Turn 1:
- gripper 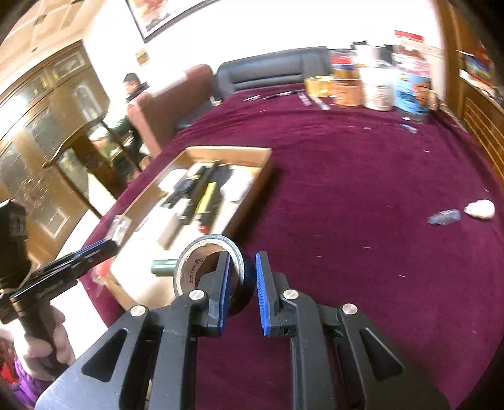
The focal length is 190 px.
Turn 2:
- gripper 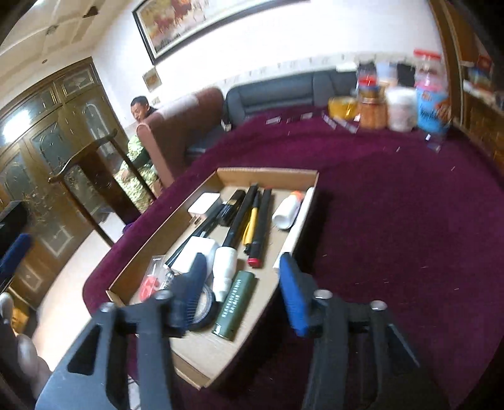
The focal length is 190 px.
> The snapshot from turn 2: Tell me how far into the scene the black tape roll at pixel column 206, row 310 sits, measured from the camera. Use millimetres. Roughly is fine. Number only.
180
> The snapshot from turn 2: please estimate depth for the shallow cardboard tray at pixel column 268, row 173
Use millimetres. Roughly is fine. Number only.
314
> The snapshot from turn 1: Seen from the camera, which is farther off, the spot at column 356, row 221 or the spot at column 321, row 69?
spot at column 321, row 69
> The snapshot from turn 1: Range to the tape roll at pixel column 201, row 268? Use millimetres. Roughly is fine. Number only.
139
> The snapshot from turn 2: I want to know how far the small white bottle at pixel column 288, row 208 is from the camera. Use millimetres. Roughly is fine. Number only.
246
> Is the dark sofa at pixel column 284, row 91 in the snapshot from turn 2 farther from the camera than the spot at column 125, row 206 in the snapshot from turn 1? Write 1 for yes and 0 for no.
1
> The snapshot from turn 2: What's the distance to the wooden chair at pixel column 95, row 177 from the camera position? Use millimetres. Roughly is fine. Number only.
714
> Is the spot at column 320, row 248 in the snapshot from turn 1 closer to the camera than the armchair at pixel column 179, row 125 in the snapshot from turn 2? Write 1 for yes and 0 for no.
1
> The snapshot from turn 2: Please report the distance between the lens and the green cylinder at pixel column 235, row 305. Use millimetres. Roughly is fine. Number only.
179
